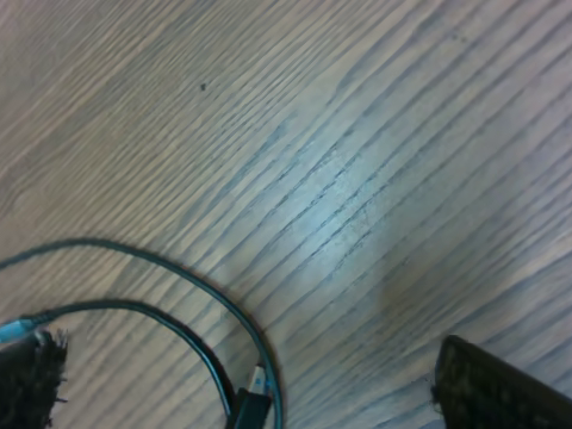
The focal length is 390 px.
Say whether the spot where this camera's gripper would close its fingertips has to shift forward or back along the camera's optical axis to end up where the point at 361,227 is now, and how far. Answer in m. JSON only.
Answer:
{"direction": "forward", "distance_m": 0.090}

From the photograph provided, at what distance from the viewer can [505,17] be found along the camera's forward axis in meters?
0.18

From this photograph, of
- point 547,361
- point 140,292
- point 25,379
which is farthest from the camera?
point 140,292

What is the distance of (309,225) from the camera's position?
190 millimetres

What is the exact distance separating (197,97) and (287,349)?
140 mm

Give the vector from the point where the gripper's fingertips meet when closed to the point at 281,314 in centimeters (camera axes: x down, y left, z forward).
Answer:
(1.4, -0.6, 9.5)

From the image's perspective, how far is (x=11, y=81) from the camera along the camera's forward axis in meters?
0.24

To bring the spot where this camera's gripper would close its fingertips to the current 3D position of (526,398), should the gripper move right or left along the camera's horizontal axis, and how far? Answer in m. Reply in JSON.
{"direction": "right", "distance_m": 0.049}

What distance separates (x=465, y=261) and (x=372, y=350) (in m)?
0.06

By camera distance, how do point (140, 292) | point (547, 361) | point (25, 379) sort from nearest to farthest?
point (25, 379) < point (547, 361) < point (140, 292)

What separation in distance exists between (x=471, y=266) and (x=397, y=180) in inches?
1.92

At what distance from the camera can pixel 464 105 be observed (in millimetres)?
179

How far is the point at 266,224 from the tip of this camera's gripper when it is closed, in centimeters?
10.4

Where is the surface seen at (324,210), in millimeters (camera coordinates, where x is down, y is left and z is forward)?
(-2, -18, 189)

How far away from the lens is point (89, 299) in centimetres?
21.3

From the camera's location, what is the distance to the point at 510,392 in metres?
0.07

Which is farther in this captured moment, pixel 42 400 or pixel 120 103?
pixel 120 103

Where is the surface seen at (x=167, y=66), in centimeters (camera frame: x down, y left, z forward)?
(-8.4, 6.7, 21.3)

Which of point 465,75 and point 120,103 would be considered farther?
point 120,103

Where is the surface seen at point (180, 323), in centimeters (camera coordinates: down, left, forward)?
(5.8, 5.6, 20.1)

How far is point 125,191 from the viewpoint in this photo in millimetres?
213

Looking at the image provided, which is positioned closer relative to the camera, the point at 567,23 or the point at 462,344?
the point at 462,344

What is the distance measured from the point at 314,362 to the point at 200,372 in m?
0.06

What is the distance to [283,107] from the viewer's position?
197 mm

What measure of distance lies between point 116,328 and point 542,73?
9.52 inches

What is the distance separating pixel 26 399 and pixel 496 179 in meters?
0.18

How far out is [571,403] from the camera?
0.220 feet
